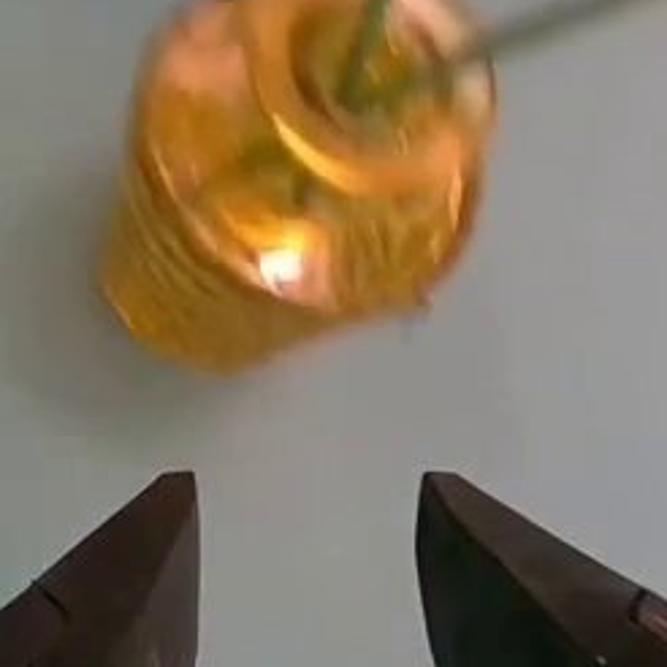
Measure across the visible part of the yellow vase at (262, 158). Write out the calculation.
Physical span ≈ 6.3 cm
Opposite edges: (130, 133), (476, 200)
Apparent span = √((476 − 130)² + (200 − 133)²) = 352 px
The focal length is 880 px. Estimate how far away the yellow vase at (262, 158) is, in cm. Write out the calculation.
Distance = focal length × physical span / apparent span = 880 × 6.3 / 352 = 15.8 cm
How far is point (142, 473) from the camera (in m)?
0.222
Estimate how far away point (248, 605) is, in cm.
22.1
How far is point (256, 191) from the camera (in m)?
0.150
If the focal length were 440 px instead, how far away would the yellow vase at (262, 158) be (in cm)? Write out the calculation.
Distance = focal length × physical span / apparent span = 440 × 6.3 / 352 = 7.9 cm
